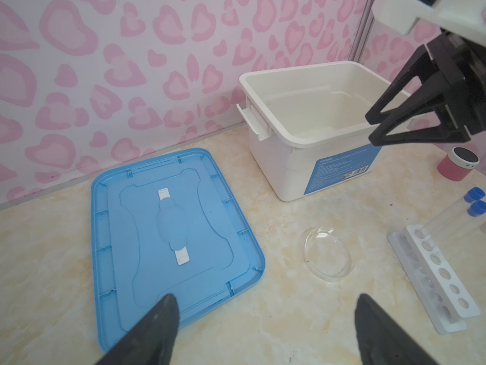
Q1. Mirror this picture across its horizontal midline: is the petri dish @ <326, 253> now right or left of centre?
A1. right

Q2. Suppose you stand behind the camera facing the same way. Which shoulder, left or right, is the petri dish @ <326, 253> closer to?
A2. right

